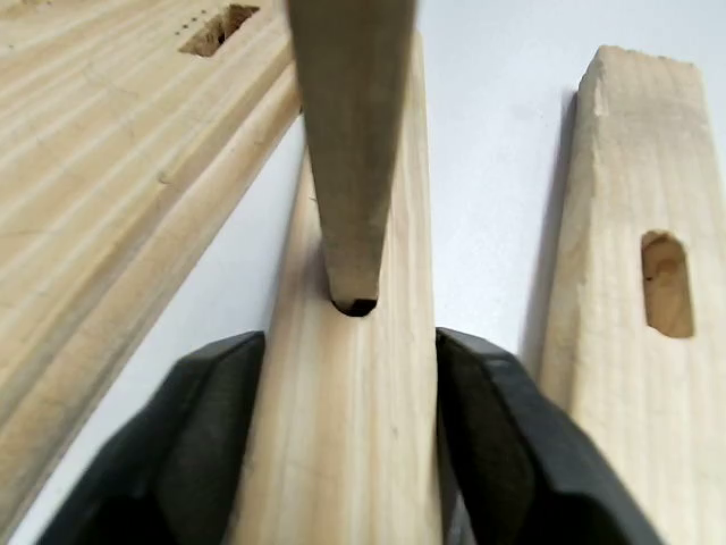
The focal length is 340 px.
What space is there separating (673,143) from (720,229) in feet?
0.119

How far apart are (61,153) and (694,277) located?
0.201 meters

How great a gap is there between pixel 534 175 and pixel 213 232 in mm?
127

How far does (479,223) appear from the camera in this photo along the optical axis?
5.04 inches

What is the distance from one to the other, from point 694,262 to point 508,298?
1.98 inches

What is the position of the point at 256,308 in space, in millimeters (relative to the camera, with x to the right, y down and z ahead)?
(-33, 3, 113)

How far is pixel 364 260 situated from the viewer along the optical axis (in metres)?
0.067

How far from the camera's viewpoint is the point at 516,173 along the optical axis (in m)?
0.139

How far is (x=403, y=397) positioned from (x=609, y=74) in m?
0.153

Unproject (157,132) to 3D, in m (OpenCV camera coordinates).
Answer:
(-0.072, -0.059, 0.122)

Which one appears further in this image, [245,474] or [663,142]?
[663,142]

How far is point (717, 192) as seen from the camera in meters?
0.113

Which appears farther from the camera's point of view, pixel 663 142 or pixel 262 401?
pixel 663 142

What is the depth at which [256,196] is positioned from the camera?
133mm

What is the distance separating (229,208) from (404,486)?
0.110 meters

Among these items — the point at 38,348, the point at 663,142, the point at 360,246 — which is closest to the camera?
the point at 360,246

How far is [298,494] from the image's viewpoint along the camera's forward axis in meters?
0.070

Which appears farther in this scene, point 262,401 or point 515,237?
point 515,237

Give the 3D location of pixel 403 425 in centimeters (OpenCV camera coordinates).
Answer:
(1.0, 2.8, 7.7)

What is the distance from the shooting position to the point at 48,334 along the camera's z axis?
0.290 ft

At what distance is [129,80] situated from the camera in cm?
13.9

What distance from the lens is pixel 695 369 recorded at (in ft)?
0.277

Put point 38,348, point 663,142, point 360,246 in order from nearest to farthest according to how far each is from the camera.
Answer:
point 360,246, point 38,348, point 663,142
